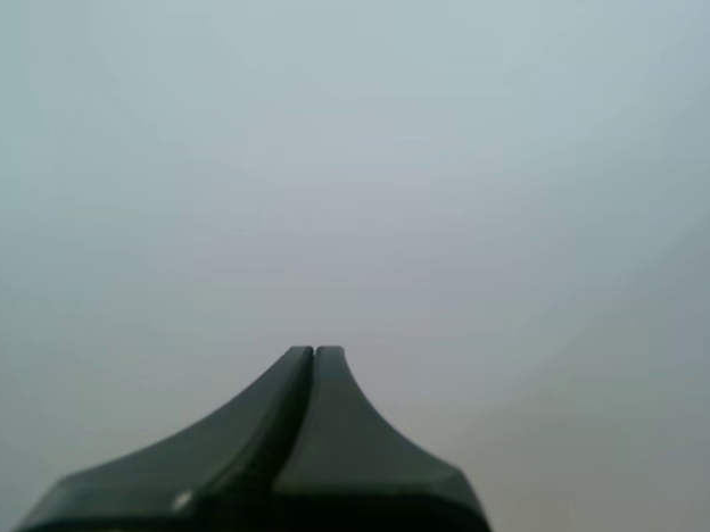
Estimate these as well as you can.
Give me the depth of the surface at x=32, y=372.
0.493 metres
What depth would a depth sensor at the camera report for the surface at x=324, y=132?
0.469 metres
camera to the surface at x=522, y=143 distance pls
0.465 metres
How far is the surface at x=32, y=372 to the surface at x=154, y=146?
0.284 metres
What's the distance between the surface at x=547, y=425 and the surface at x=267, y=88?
0.471 metres
